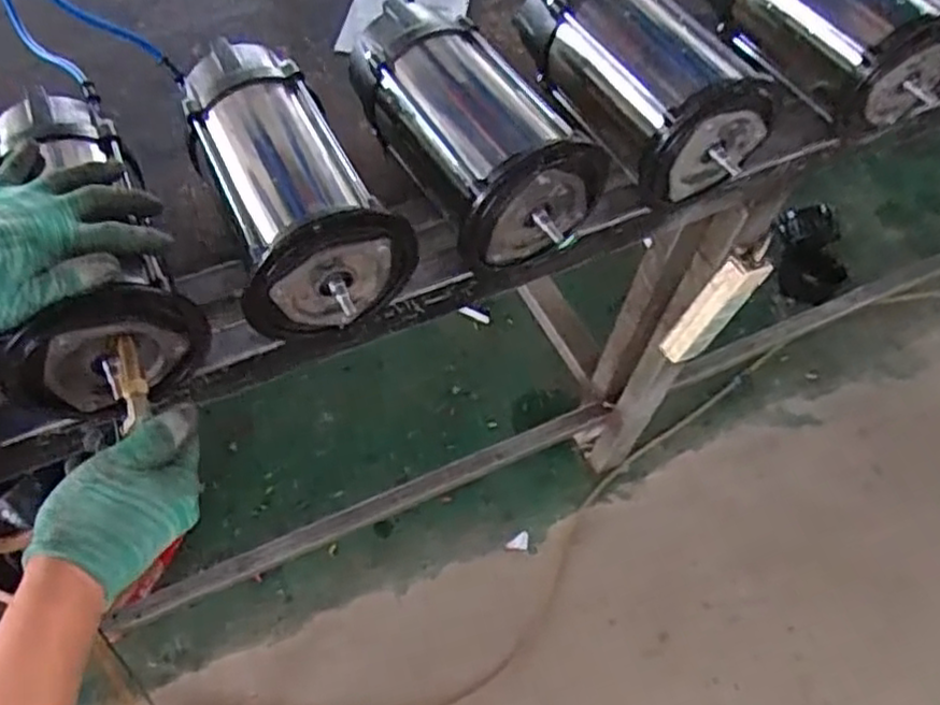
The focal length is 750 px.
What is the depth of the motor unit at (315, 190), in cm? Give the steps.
Endpoints: (244, 42), (343, 329)
True span ≈ 26.0 cm
Apparent span = sqrt((343 - 244)^2 + (329 - 42)^2) = 304 px
Distance from the camera = focal length * true span / apparent span = 750 * 26.0 / 304 = 64.1 cm
